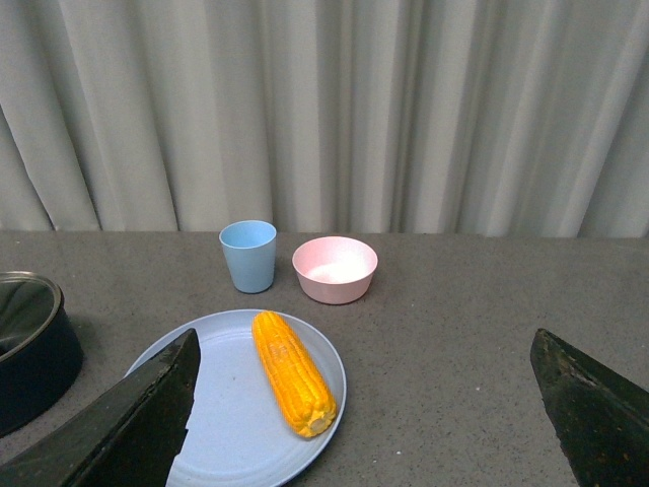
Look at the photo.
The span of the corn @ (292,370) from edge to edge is 5 cm.
